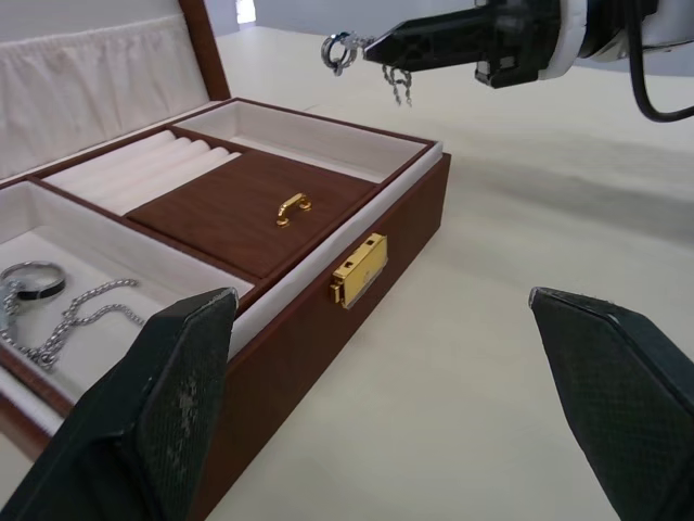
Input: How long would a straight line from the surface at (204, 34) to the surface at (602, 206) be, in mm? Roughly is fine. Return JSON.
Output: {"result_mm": 300}
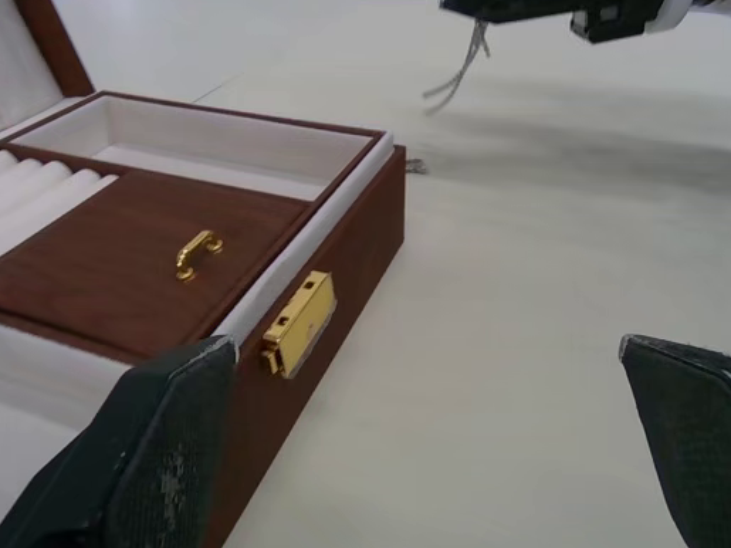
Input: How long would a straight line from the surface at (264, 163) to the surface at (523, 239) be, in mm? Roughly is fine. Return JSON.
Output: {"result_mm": 130}
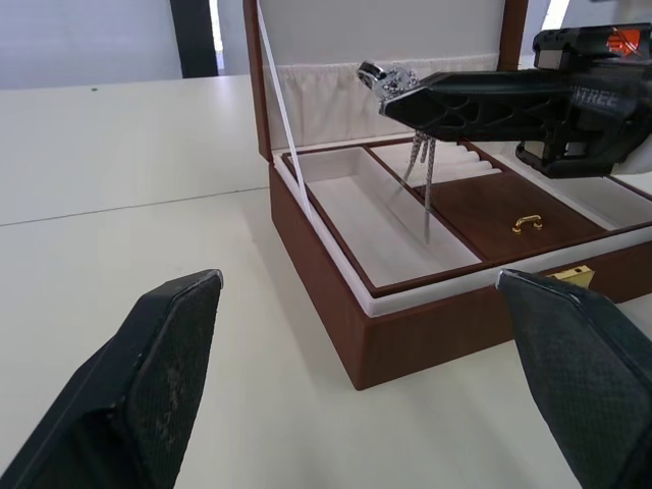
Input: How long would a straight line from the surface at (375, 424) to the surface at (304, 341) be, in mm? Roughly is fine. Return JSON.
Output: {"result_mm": 61}
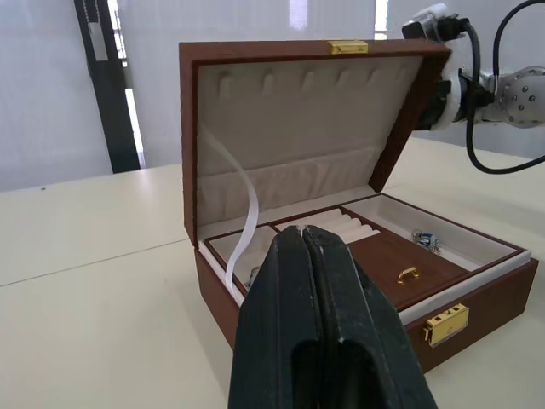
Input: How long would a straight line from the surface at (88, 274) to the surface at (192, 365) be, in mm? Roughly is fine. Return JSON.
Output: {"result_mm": 195}
